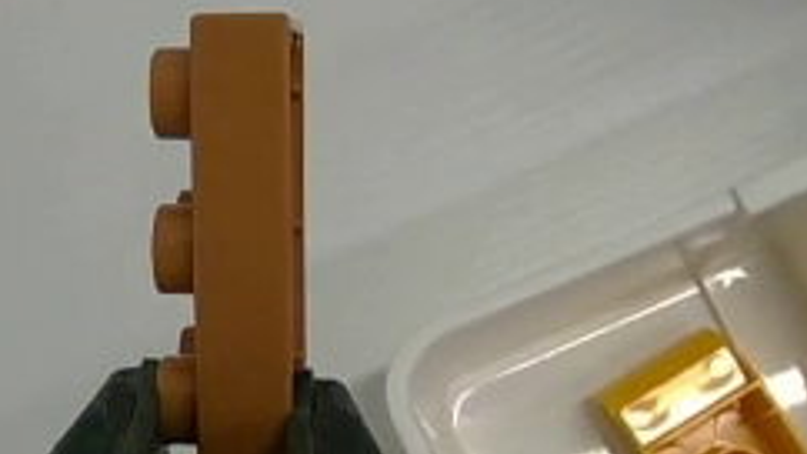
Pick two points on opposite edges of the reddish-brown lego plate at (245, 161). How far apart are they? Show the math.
Real size ≈ 1.1 cm
Opposite edges: (185, 328), (305, 328)
Apparent size = 305 - 185 = 120 px
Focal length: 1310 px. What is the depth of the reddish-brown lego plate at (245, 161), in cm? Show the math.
Distance = focal length · real size / apparent size = 1310 · 1.1 / 120 = 12.0 cm
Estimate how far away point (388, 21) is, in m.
0.339
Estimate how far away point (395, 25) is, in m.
0.339
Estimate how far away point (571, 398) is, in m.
0.313
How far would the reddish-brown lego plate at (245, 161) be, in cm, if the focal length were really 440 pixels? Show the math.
Distance = focal length · real size / apparent size = 440 · 1.1 / 120 = 4.0 cm
